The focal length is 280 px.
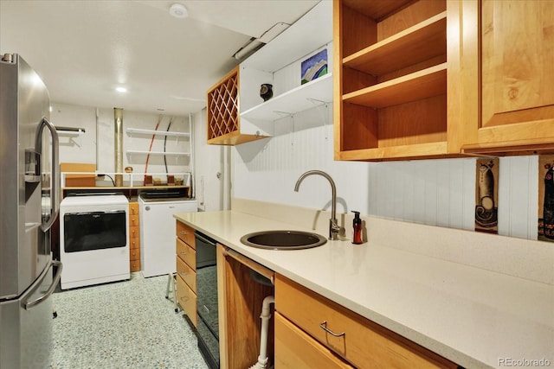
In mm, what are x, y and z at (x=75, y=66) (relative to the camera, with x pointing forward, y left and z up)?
(2584, 1836, 1082)

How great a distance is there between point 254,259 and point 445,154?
33.8 inches

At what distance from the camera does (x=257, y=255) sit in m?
1.25

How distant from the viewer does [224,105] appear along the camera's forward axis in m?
2.39

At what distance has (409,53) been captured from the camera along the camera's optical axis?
1161 mm

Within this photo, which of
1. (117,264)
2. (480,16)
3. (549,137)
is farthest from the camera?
(117,264)

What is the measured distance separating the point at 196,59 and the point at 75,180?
2.65 metres

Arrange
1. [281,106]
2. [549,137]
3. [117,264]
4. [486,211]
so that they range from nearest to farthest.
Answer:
[549,137] → [486,211] → [281,106] → [117,264]

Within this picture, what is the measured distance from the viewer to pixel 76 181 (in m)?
3.83

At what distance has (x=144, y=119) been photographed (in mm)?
4426

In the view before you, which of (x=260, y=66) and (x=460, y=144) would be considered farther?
(x=260, y=66)

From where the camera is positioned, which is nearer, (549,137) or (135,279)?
(549,137)

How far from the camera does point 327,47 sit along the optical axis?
68.5 inches

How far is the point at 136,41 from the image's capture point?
2.14 meters

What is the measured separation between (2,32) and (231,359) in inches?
105

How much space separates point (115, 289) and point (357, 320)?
316 centimetres

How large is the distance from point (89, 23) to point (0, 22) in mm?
562

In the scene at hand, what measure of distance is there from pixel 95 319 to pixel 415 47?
119 inches

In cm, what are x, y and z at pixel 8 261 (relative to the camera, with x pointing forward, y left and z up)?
(109, 103, -30)

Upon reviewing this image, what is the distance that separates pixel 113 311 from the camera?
2.60 m

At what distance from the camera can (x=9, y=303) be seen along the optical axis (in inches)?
43.3

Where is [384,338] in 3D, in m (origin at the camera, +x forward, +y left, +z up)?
(0.72, -0.27, -0.39)

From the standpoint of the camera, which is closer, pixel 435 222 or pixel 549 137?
pixel 549 137
